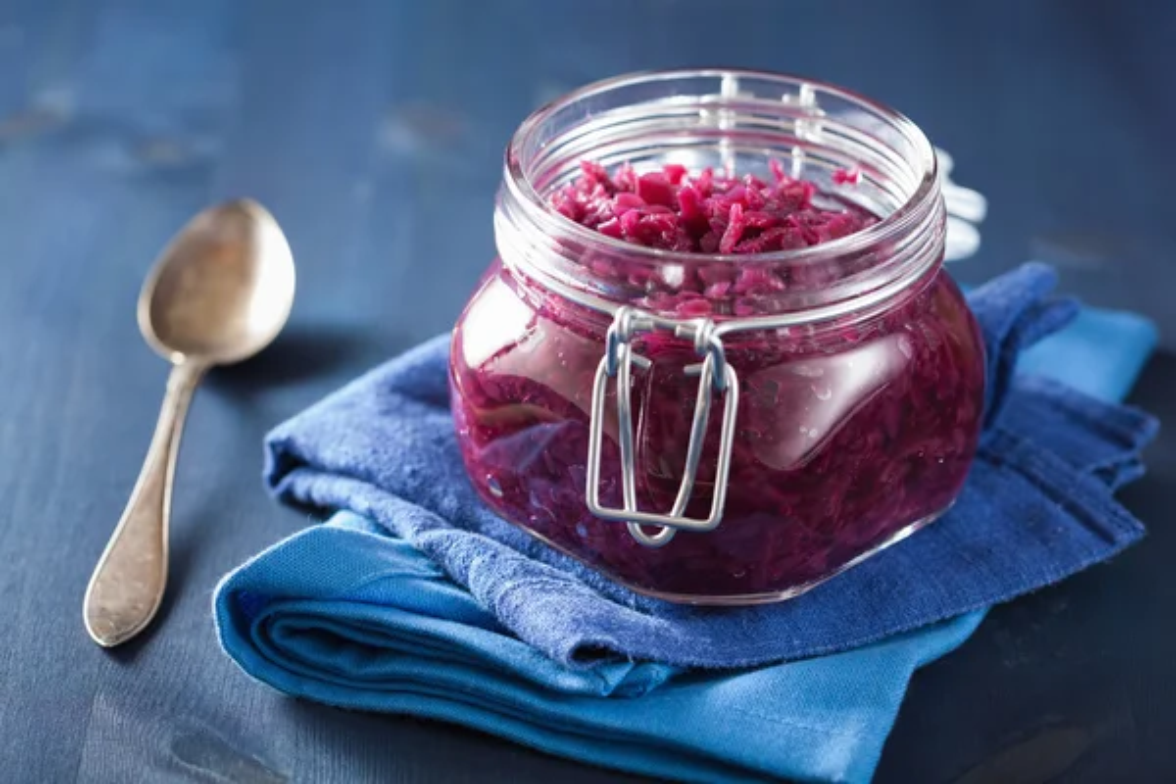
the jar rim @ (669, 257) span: 0.09 meters
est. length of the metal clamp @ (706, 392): 0.04 meters
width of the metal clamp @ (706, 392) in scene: 0.03 meters
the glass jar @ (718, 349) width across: 0.11 meters
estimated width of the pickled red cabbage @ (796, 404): 0.11 meters
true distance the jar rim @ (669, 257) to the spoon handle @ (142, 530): 0.14 meters
